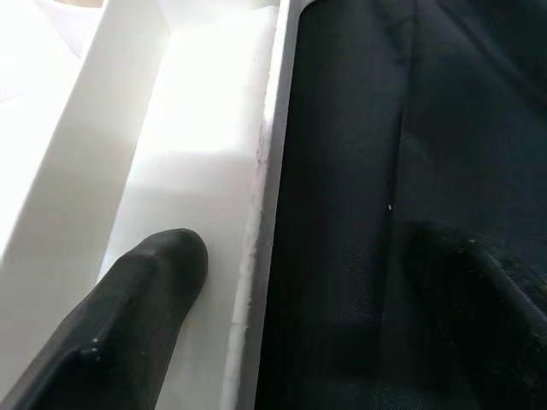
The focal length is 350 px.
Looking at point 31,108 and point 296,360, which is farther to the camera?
point 31,108

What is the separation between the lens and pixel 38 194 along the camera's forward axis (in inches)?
3.87

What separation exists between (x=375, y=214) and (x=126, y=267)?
0.07m

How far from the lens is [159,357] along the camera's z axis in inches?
2.79

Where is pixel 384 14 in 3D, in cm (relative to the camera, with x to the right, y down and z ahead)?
(4.6, -8.1, 14.8)

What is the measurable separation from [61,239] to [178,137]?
0.197 ft

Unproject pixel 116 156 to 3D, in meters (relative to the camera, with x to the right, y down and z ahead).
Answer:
(-0.064, -0.019, 0.139)

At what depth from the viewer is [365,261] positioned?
104 millimetres

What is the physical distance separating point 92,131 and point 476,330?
132 millimetres

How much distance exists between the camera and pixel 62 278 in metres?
0.11

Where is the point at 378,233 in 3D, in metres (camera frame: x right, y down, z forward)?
(0.031, 0.009, 0.107)

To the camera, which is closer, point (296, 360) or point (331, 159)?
point (296, 360)

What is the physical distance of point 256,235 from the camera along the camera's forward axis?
7.7cm

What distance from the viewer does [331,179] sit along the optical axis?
120mm

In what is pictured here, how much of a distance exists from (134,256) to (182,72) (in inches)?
4.54

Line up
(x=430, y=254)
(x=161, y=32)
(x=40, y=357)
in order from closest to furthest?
(x=40, y=357), (x=430, y=254), (x=161, y=32)

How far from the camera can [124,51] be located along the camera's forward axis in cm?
14.5

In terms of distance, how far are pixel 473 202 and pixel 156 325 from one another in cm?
9.4

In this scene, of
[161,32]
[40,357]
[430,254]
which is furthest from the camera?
[161,32]

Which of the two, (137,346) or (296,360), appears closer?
(137,346)

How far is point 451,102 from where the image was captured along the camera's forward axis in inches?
4.82

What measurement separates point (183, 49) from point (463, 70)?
124 millimetres

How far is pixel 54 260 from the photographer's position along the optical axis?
106 mm
